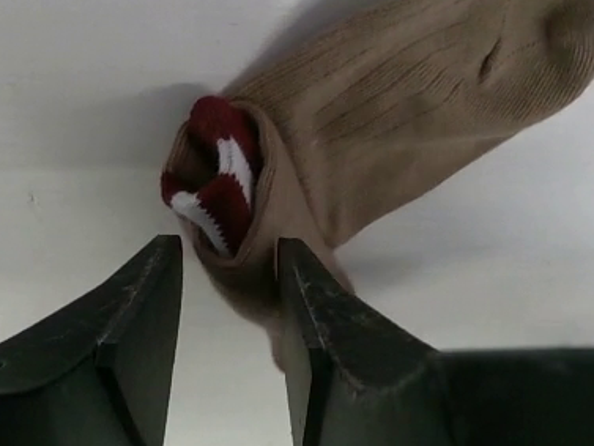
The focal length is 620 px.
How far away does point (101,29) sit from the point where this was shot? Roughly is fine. 0.13 m.
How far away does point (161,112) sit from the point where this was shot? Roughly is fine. 0.15 m.
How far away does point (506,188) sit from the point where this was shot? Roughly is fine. 0.22 m.
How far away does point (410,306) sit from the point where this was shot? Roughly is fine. 0.26 m.
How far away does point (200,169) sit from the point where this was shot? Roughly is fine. 0.15 m.
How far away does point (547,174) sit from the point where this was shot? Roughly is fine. 0.22 m.
